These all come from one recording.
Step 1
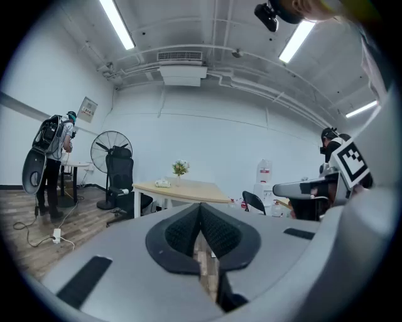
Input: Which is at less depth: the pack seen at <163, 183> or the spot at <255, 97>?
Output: pack seen at <163, 183>
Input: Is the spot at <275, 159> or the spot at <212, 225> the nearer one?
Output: spot at <212, 225>
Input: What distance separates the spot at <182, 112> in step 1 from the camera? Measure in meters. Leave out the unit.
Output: 2.02
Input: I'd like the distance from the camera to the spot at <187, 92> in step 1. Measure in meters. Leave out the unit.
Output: 2.08
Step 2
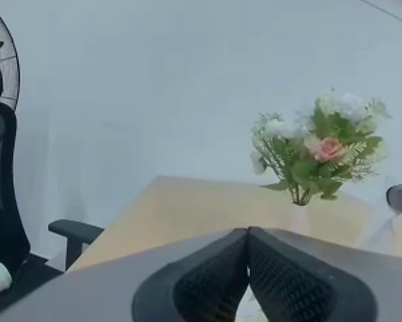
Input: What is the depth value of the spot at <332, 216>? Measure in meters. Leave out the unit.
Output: 0.61
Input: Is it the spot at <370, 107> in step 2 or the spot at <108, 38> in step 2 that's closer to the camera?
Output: spot at <370, 107> in step 2
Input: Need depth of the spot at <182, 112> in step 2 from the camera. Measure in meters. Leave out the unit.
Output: 1.03
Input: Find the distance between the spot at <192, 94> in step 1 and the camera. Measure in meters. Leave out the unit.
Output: 2.07
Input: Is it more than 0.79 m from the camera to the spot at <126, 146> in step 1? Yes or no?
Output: Yes.
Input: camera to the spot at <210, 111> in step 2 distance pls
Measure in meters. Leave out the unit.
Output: 1.02
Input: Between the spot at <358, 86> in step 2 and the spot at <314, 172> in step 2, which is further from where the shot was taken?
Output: spot at <358, 86> in step 2
